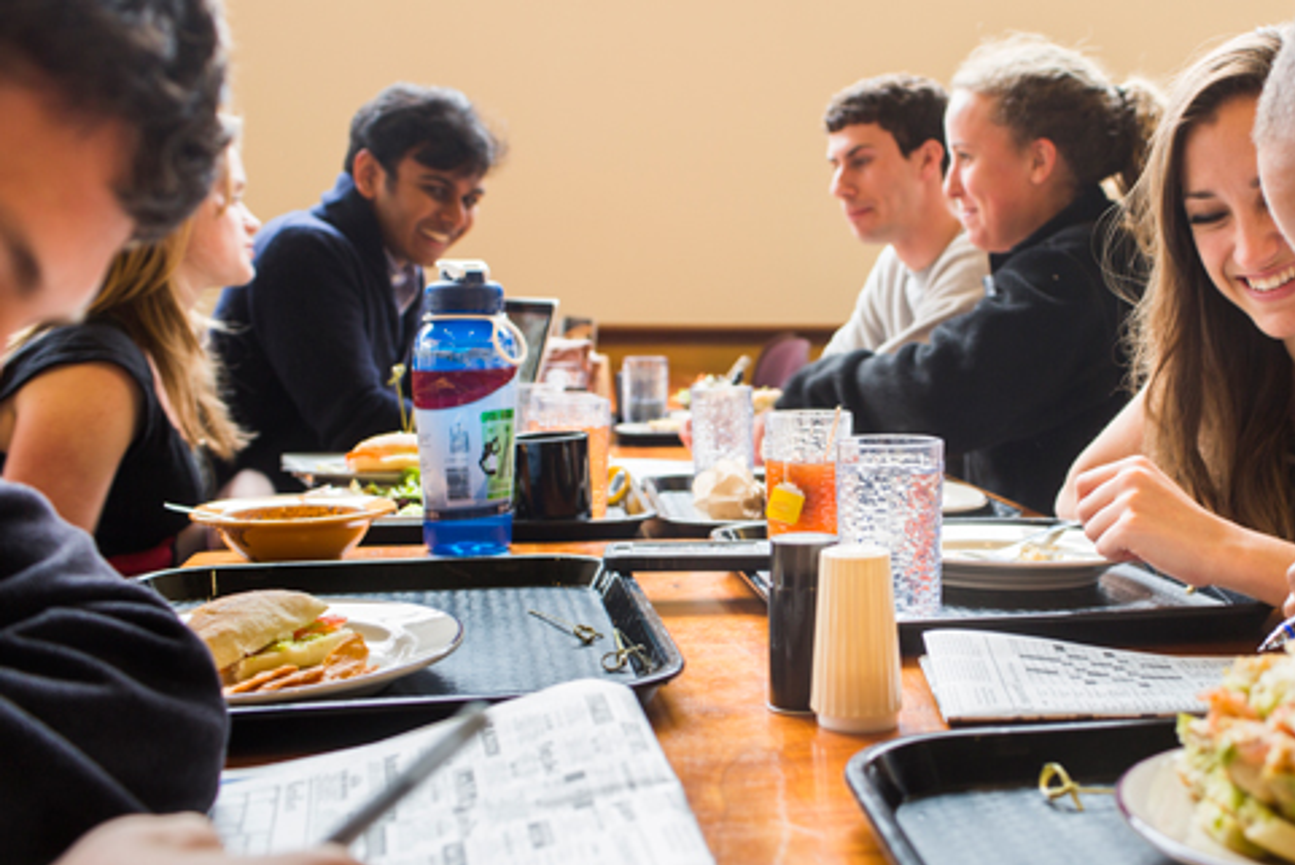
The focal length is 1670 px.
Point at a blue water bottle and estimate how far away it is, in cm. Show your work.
Location: (467, 410)
Edges: (464, 262), (469, 556)
Span in the image = √((469 − 464)² + (556 − 262)²) = 294 px
Actual span ≈ 25.9 cm
Distance from the camera = focal length × actual span ÷ span in the image = 1670 × 25.9 ÷ 294 = 147.1 cm
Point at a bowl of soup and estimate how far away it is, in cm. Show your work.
Location: (294, 524)
Edges: (192, 518), (394, 510)
Span in the image = √((394 − 192)² + (518 − 510)²) = 202 px
Actual span ≈ 17.5 cm
Distance from the camera = focal length × actual span ÷ span in the image = 1670 × 17.5 ÷ 202 = 144.7 cm
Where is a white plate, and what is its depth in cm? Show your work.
Location: (386, 645)
Edges: (230, 704), (453, 618)
Span in the image = √((453 − 230)² + (704 − 618)²) = 239 px
Actual span ≈ 16.3 cm
Distance from the camera = focal length × actual span ÷ span in the image = 1670 × 16.3 ÷ 239 = 113.9 cm
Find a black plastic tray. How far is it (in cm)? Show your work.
Location: (1070, 610)
Edges: (747, 578), (1269, 621)
Span in the image = √((1269 − 747)² + (621 − 578)²) = 524 px
Actual span ≈ 38.3 cm
Distance from the camera = focal length × actual span ÷ span in the image = 1670 × 38.3 ÷ 524 = 122.1 cm
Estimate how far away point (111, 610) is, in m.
0.86
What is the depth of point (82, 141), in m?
0.73
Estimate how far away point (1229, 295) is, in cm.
165.2
